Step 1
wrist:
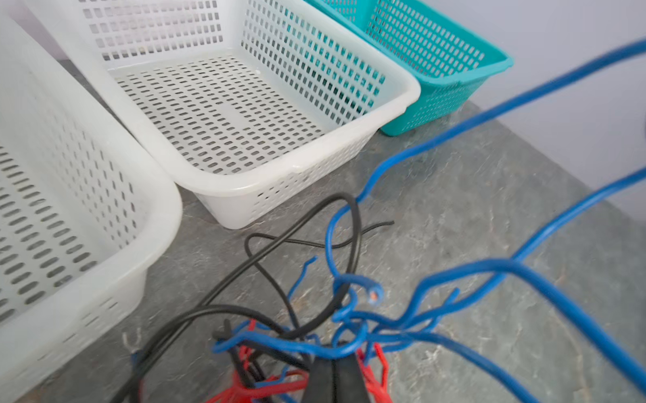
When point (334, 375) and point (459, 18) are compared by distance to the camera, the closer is point (334, 375).
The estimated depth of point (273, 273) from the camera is 24.0 centimetres.
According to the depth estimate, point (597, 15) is 42.5 centimetres from the camera.
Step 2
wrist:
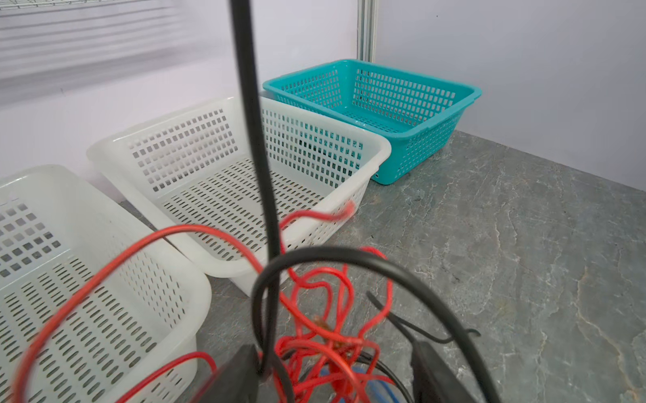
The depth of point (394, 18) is 66.3 centimetres.
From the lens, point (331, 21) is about 65.5 centimetres away.
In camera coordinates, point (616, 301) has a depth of 28.1 centimetres.
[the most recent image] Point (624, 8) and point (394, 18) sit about 41.0 centimetres from each other.
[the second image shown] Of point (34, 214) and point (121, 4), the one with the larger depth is point (121, 4).
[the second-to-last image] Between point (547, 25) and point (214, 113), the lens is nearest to point (214, 113).
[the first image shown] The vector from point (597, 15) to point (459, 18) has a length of 22.5 centimetres.
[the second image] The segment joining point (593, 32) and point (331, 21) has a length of 49.4 centimetres.
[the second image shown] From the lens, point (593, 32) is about 43.2 centimetres away.
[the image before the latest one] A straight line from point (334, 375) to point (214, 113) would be 33.3 centimetres long.
